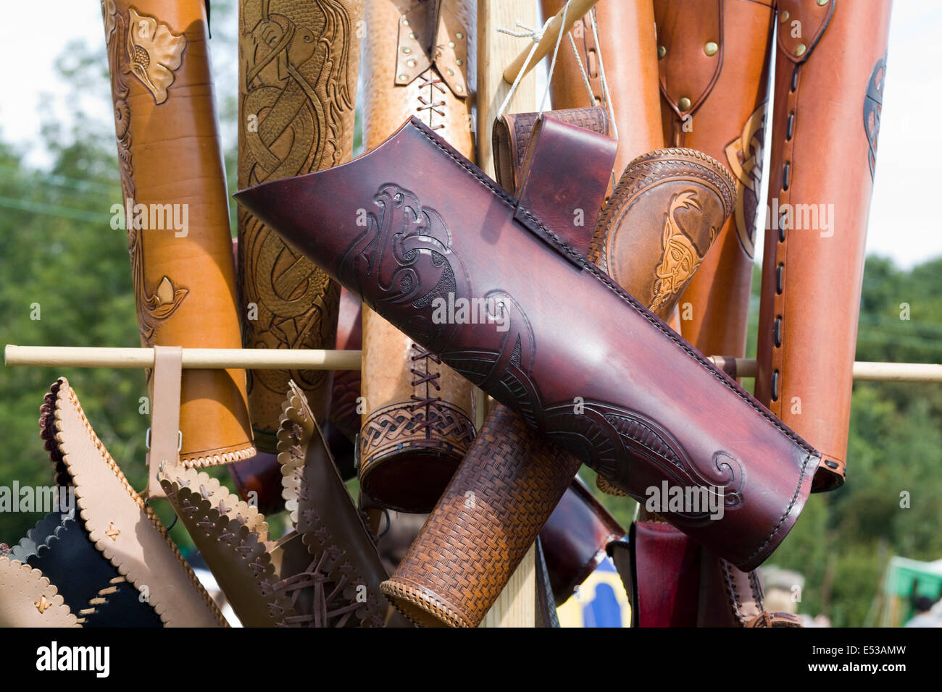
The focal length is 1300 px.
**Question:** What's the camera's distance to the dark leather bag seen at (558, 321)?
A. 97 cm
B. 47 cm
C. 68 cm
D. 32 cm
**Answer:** A

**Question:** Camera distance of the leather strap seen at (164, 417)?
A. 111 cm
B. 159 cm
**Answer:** A

